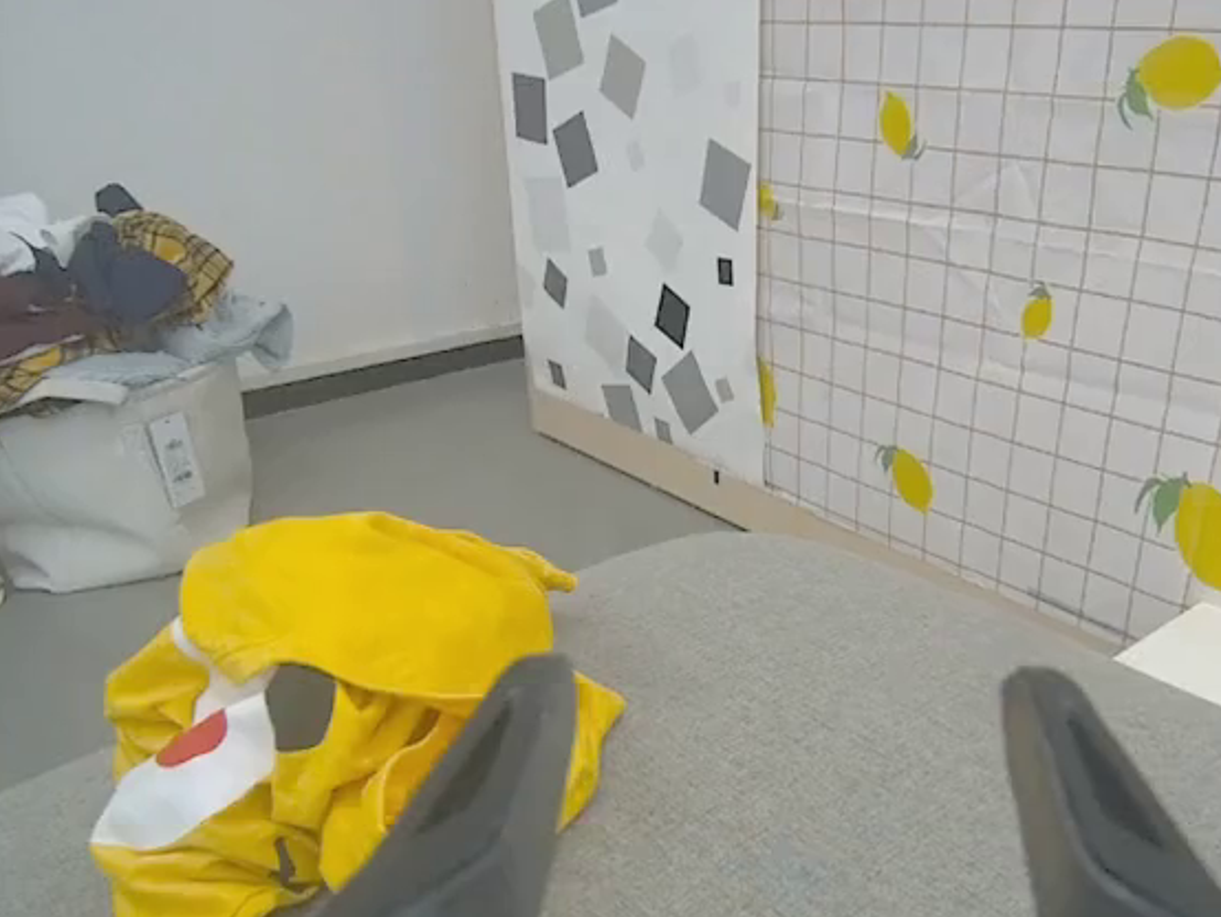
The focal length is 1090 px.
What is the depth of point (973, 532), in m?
1.142
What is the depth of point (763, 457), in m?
1.357
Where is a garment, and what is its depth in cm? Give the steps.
Position in the image: (292, 702)
Opposite edges: (113, 903), (433, 530)
Size in the image = sqrt((433 - 113)**2 + (903 - 530)**2) = 491 px
True size ~ 14.9 cm
Distance = focal length * true size / size in the image = 1090 * 14.9 / 491 = 33.1 cm
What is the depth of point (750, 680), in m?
0.445
